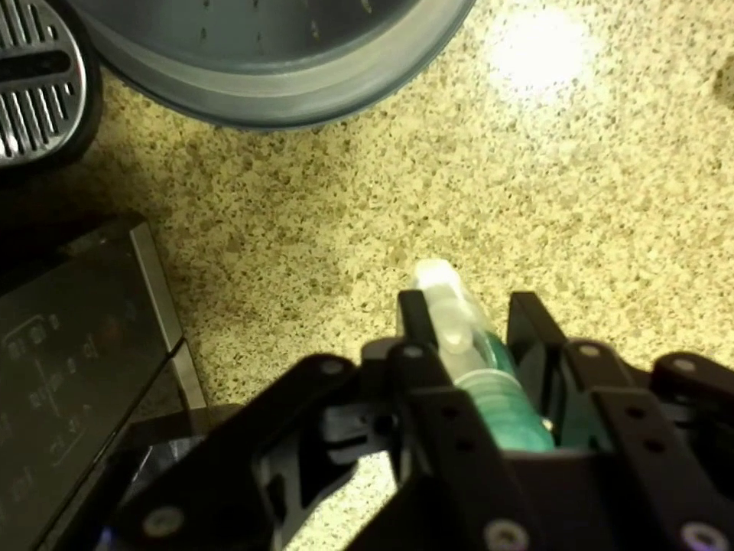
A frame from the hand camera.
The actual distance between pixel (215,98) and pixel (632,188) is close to 25.7 cm.
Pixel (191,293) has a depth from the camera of 35.5 cm.
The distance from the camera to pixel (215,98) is 29.4 cm.
